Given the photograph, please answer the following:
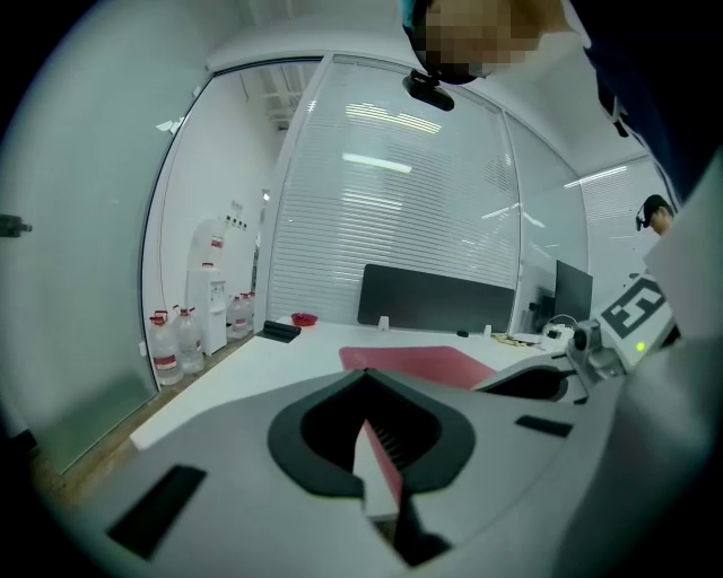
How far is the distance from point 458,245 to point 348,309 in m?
0.56

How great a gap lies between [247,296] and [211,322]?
830 mm

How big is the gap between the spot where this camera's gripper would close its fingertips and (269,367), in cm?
30.0

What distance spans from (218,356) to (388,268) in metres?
1.88

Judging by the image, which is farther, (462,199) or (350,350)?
(462,199)

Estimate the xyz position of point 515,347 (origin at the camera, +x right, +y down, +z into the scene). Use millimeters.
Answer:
(654, 250, 570)

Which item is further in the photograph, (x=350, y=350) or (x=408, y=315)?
(x=408, y=315)

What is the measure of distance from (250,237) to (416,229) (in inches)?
97.19

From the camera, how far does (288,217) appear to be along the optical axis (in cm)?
62.5

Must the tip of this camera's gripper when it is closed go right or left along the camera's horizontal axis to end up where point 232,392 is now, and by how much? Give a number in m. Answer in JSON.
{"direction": "left", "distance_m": 0.219}

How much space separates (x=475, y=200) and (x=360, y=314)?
2.537 feet

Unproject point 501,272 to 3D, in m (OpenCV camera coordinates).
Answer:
(0.707, -0.086, 0.739)

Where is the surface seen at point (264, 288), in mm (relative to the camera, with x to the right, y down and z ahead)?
(-395, -3, 628)

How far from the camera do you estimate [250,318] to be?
79.88 inches

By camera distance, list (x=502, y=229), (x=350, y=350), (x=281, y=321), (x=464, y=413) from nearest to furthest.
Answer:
(x=464, y=413)
(x=350, y=350)
(x=281, y=321)
(x=502, y=229)

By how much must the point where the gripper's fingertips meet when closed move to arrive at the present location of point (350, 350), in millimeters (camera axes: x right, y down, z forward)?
(-43, 113, 335)

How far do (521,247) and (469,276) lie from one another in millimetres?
418

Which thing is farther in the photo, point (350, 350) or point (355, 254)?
point (355, 254)

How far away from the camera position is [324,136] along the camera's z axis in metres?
0.60

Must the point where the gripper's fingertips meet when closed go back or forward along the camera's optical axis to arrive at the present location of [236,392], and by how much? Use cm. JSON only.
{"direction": "forward", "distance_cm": 10.2}

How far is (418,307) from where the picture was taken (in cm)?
67.2

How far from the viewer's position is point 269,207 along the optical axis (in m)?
0.60

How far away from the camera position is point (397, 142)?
0.64 meters

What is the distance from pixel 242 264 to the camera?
207.9cm

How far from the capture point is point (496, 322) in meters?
0.72

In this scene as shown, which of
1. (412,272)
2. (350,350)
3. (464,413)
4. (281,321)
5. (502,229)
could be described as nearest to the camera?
(464,413)

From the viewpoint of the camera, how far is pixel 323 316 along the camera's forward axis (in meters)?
0.67
